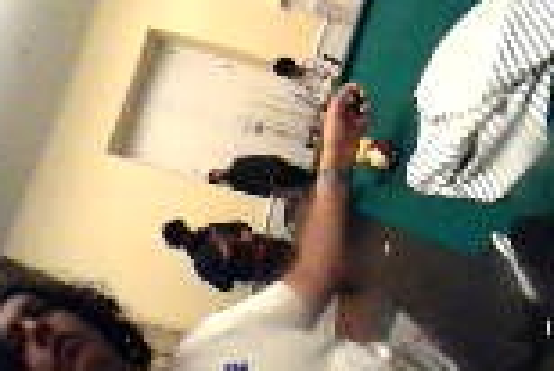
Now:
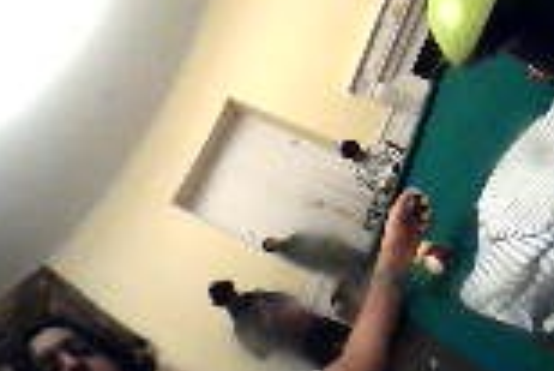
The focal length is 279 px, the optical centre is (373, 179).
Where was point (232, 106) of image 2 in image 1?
[154, 37]
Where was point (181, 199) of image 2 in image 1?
[115, 147]
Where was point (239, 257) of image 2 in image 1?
[184, 195]
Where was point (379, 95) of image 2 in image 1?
[312, 7]
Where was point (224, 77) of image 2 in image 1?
[143, 10]
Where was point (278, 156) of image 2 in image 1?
[210, 84]
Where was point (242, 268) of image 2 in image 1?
[190, 204]
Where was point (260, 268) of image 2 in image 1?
[208, 201]
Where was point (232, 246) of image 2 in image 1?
[175, 185]
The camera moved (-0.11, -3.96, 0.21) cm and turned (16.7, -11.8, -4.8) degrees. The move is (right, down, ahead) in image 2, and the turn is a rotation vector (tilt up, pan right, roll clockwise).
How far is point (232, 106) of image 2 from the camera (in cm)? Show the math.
Same point in image 1: (154, 37)
Lens distortion: too large to triangulate
Depth ~ 327.5 cm
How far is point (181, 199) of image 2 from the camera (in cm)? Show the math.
Same point in image 1: (115, 147)
Lens distortion: too large to triangulate
Depth ~ 289.9 cm
